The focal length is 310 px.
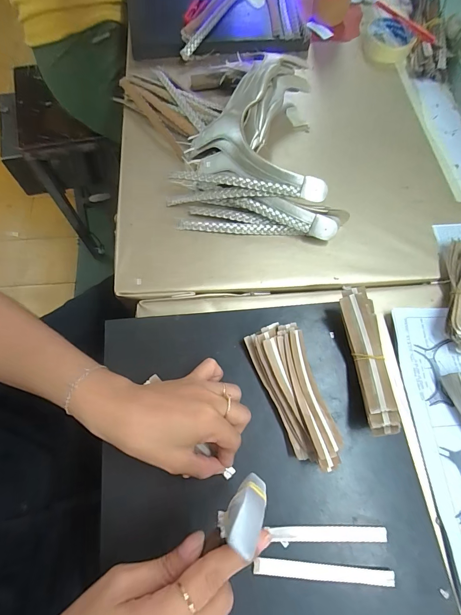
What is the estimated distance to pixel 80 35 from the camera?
581 millimetres

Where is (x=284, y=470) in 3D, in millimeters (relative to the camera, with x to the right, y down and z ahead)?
(53, 159, 304)

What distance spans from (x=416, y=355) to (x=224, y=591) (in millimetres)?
308

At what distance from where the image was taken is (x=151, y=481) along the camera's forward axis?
1.004 feet

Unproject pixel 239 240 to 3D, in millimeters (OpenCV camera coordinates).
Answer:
(12, -88, 410)

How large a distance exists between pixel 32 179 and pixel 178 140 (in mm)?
581

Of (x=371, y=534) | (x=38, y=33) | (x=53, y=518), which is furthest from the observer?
(x=38, y=33)

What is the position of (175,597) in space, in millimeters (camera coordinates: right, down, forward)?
(-32, 168, 180)

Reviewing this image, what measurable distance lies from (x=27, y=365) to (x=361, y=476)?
1.073ft

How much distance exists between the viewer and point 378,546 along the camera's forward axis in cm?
28.2

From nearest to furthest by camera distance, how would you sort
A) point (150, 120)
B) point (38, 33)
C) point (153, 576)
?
point (153, 576), point (150, 120), point (38, 33)

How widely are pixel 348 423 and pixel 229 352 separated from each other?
0.142 meters

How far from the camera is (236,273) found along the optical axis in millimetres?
395

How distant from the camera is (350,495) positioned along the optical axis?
29.7cm

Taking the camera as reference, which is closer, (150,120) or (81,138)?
(150,120)

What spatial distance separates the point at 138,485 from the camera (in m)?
0.300

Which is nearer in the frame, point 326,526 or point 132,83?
point 326,526

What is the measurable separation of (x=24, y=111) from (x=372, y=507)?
104.5cm

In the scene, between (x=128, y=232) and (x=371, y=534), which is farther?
(x=128, y=232)

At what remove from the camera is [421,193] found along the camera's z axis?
44.8 centimetres

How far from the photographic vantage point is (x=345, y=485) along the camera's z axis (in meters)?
0.300

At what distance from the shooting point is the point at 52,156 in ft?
2.514

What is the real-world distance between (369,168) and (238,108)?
0.211m
